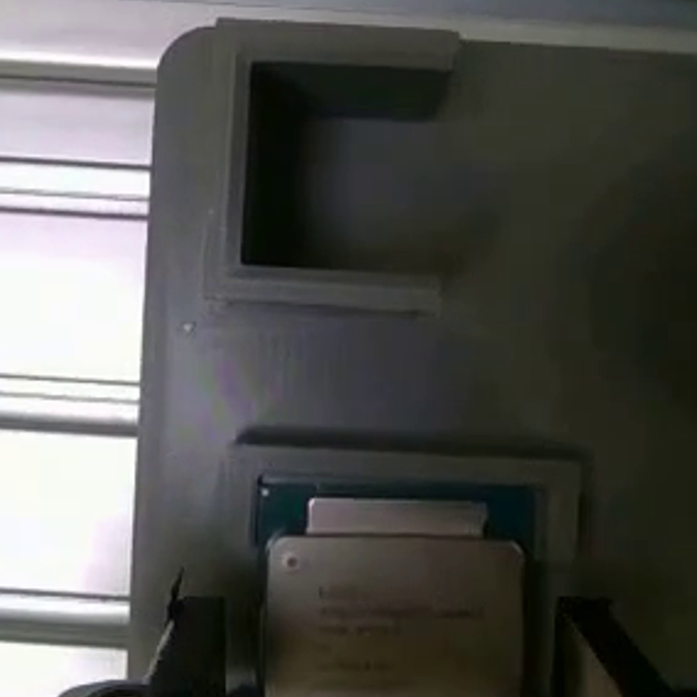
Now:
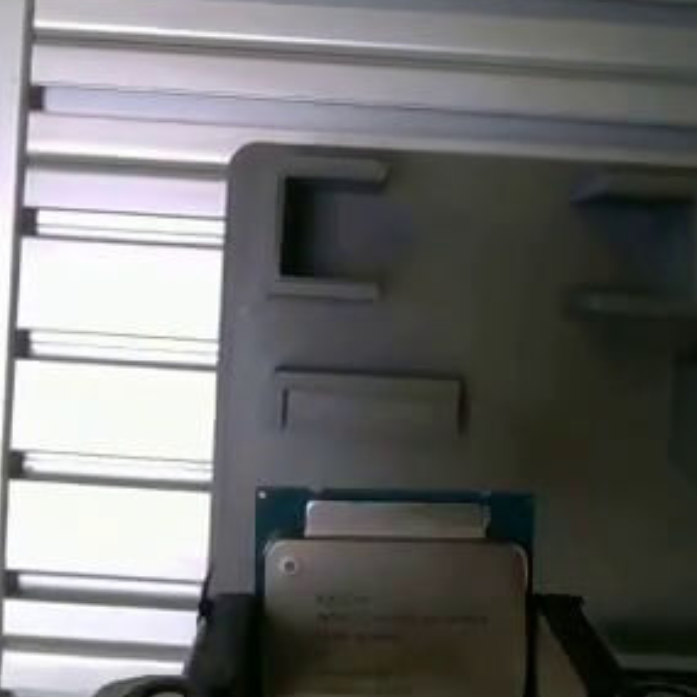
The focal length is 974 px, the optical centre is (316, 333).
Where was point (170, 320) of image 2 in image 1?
[57, 347]
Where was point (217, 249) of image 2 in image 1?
[137, 221]
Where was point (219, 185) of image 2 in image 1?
[142, 107]
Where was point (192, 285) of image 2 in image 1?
[94, 287]
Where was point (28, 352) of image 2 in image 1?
out of view
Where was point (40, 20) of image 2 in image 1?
out of view
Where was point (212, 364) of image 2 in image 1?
[132, 422]
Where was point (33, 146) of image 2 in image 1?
out of view
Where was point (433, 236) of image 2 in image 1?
[522, 195]
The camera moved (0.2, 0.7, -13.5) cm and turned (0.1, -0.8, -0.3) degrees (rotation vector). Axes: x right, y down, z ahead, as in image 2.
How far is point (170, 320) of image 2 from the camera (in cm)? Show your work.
Match in image 1: (57, 347)
Lens distortion: small
Without the rotation = (57, 347) rotated by (-0.1, 0.8, 0.3) degrees = (71, 347)
Disparity in x = 71 - 170 = -99 px
Pixels from centre = 71 - 316 = -245 px
Depth = (focal length × move right - pixels from centre × move ahead) / disparity = (974 × 0.2 - (-245) × (-13.5)) / (-99) = (194.8 - 3307.5) / (-99) = -3112.7 / (-99) = 31.4 cm
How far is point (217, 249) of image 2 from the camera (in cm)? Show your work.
Match in image 1: (137, 221)
Lens distortion: small
Without the rotation = (137, 221) rotated by (-0.1, 0.8, 0.3) degrees = (152, 222)
Disparity in x = 152 - 217 = -65 px
Pixels from centre = 152 - 316 = -164 px
Depth = (focal length × move right - pixels from centre × move ahead) / disparity = (974 × 0.2 - (-164) × (-13.5)) / (-65) = (194.8 - 2214) / (-65) = -2019.2 / (-65) = 31.1 cm
